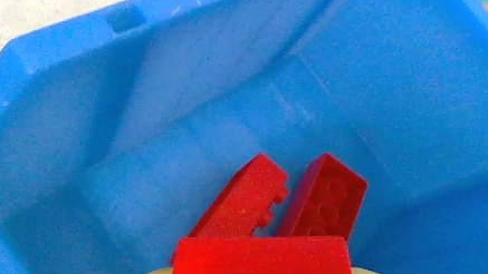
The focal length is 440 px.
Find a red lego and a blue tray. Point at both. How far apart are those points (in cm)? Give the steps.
Red lego: pixel (324, 206), depth ≈ 23.3 cm
Blue tray: pixel (342, 43), depth ≈ 26.8 cm
Difference across the image ≈ 9.5 cm
Depth difference = 26.8 - 23.3 = 3.5 cm
Distance = √(difference across the image² + depth difference²) = √(9.5² + 3.5²) = 10.1 cm
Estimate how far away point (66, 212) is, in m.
0.198
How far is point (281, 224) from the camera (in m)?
0.234
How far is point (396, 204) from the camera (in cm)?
27.2
